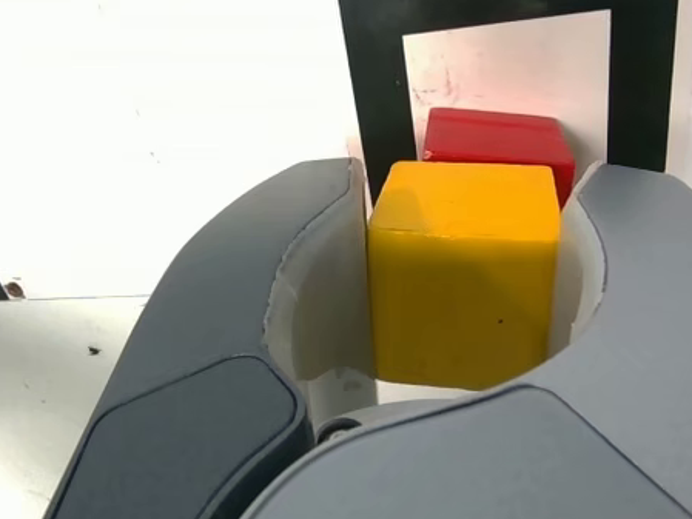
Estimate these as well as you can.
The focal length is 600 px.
the spot at pixel 2,415 distance from viewpoint (cm) = 31.5
the red cube at pixel 495,139 camera range (cm) = 16.8
the spot at pixel 592,66 depth from viewpoint (cm) = 17.6
the yellow cube at pixel 464,267 camera distance (cm) = 12.1
the spot at pixel 418,71 camera distance (cm) = 18.6
the spot at pixel 250,22 depth estimate (cm) = 18.7
